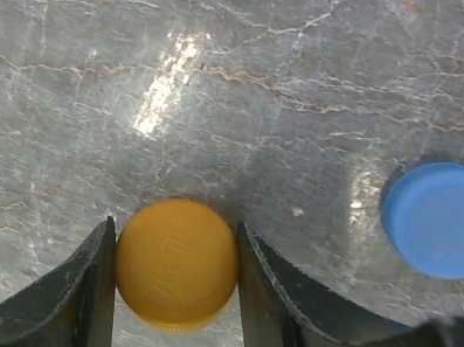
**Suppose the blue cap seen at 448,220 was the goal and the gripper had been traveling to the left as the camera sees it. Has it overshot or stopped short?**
overshot

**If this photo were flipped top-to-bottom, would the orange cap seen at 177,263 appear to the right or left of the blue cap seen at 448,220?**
left

